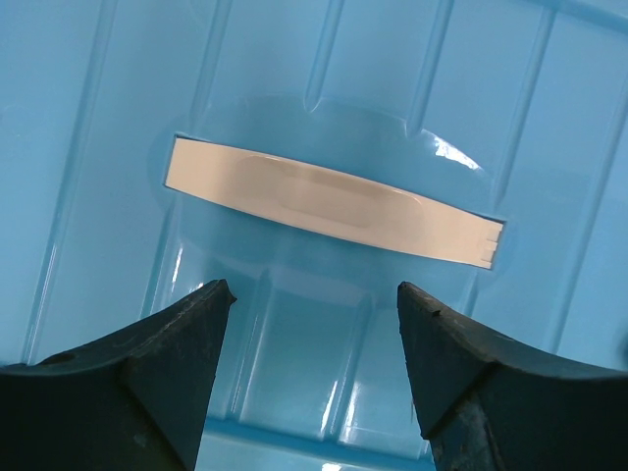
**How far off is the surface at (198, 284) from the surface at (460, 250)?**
0.106 m

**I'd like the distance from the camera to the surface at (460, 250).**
0.155 m

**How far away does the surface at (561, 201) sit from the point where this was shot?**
0.157 m

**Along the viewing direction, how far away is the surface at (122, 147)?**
0.146 m

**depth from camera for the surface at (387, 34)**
0.149 m

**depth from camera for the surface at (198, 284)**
0.150 m

